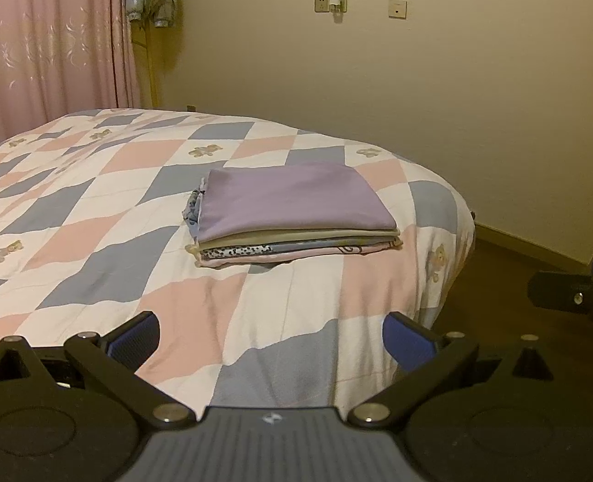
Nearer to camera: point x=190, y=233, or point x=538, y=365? Point x=538, y=365
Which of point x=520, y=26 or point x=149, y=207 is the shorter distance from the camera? Point x=149, y=207
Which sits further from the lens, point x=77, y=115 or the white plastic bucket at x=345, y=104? No white plastic bucket in view
